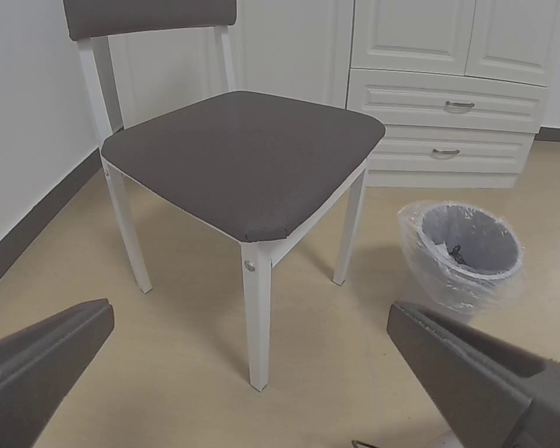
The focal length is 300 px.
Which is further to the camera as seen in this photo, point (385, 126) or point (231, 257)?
point (385, 126)

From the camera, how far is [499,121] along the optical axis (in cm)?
93.3

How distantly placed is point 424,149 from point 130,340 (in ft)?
3.540

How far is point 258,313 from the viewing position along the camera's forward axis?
1.323ft

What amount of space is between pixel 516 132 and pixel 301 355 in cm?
108.6

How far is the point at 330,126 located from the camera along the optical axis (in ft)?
1.605

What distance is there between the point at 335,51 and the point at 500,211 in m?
0.853

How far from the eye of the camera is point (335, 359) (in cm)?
63.8

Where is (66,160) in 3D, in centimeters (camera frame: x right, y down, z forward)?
(-79.6, -20.6, 95.0)

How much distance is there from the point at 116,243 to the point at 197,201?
67.6 cm

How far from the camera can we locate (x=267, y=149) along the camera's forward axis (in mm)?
414

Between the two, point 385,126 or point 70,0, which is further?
point 385,126

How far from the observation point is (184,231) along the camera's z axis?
36.43 inches

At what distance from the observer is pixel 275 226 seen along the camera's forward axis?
0.304 metres

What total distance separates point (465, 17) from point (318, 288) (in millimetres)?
919

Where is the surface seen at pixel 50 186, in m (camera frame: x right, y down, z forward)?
(-0.803, -0.098, 0.886)

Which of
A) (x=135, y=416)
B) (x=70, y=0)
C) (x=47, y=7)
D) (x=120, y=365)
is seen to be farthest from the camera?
(x=47, y=7)

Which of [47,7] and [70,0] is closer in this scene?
[70,0]

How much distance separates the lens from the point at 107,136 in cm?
45.6

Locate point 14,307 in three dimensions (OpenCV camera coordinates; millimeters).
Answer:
(-682, 261, 628)

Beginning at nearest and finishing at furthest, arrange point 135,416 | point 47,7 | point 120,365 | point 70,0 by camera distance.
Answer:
point 70,0 → point 135,416 → point 120,365 → point 47,7

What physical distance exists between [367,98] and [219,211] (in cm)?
79.0

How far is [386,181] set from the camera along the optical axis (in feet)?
3.698
